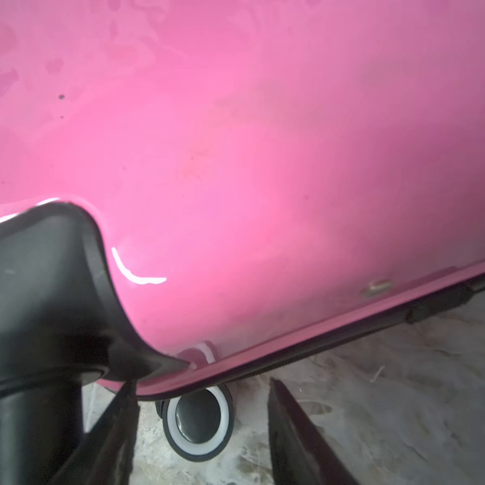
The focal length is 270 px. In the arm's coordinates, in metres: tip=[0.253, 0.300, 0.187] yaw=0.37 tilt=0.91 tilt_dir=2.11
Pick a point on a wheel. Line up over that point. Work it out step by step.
Wheel: at (197, 422)
Spot straight below the gripper: (243, 383)
Gap right in the picture ≈ -0.040 m
Gap up in the picture ≈ -0.028 m
Picture right, in the arm's axes = (cos(yaw), sin(yaw)) = (cos(0.37), sin(0.37)) = (0.932, 0.362)
Picture up, in the arm's axes = (-sin(yaw), cos(yaw)) = (-0.362, 0.932)
Move = gap right * picture right + gap up * picture up = -0.040 * (0.932, 0.362) + (-0.028) * (-0.362, 0.932) = (-0.027, -0.041) m
Goal = tip + move = (0.253, 0.300) + (-0.027, -0.041) = (0.226, 0.259) m
Length of the move = sqrt((-0.027)^2 + (-0.041)^2) = 0.049 m
Already lined up (within 0.02 m)? 0.049 >= 0.02, so no
